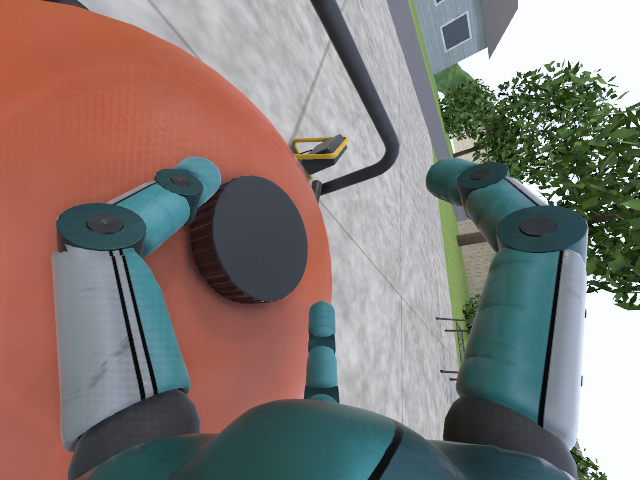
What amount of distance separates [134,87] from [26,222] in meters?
0.090

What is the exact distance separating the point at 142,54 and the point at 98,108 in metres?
0.060

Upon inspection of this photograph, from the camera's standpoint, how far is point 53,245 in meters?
0.100

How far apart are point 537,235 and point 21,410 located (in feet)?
0.571

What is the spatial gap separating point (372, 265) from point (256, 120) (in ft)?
5.154

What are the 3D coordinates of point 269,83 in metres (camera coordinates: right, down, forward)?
(-0.226, -0.701, 1.112)

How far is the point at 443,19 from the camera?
44.720 feet

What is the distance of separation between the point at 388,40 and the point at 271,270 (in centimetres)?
521.3

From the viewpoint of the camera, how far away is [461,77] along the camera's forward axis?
28792mm

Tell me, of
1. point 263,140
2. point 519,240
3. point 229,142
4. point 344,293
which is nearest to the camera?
point 519,240

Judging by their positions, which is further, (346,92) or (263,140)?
(346,92)

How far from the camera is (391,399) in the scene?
155.5 cm

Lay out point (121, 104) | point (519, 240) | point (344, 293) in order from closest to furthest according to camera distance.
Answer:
point (519, 240) < point (121, 104) < point (344, 293)

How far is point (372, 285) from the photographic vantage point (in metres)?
1.643

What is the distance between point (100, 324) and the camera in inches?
1.96

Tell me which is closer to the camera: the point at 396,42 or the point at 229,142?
the point at 229,142

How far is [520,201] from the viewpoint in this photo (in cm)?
7.5

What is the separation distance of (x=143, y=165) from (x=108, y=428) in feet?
0.428

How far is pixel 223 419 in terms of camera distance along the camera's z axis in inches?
5.70

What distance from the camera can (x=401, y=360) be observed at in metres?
1.826

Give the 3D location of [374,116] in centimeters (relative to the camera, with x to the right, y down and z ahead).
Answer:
(8.0, -18.2, 36.6)

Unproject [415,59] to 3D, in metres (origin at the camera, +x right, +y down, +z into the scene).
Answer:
(2.919, -5.516, 7.589)
